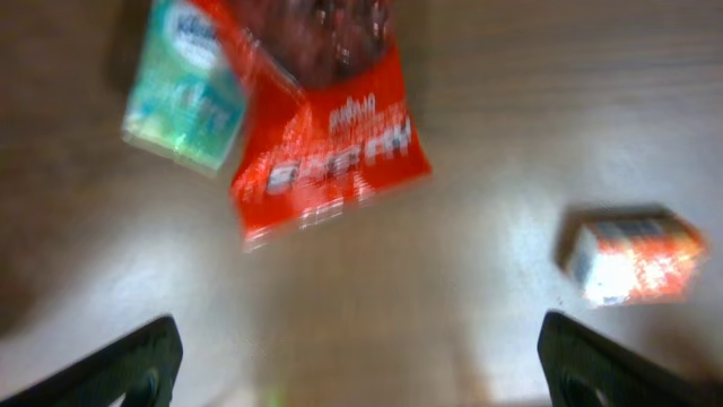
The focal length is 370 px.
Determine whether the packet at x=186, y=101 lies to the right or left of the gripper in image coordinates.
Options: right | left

left

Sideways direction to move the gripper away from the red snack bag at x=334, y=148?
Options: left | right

right

